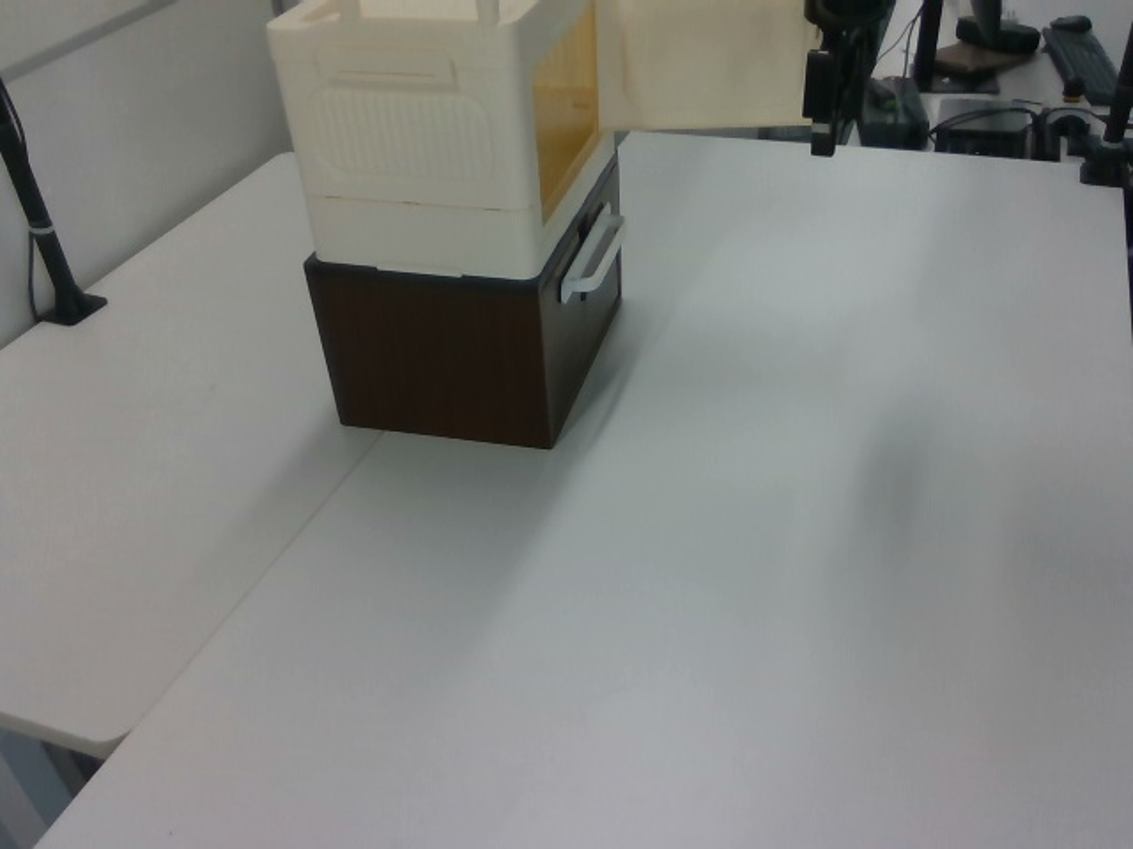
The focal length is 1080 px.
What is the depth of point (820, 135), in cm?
100.9
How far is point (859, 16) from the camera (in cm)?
95.4
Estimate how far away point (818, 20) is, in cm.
97.0
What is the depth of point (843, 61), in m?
0.98
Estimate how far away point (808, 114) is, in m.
0.98
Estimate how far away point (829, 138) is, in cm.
101.0
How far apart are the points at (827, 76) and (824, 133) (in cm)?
6.1
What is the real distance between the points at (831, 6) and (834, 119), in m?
0.10
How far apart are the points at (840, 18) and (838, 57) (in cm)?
3.7
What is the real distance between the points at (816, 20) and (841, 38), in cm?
2.8
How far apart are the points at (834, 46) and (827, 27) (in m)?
0.02
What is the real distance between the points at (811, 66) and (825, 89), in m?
0.02
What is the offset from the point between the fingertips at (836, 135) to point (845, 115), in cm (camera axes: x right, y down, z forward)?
1.6, -2.8, 3.0
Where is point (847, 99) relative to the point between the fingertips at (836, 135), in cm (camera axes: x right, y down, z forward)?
1.5, -4.1, 1.9
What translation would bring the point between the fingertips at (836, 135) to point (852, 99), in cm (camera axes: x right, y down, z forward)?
2.0, -4.0, 1.7
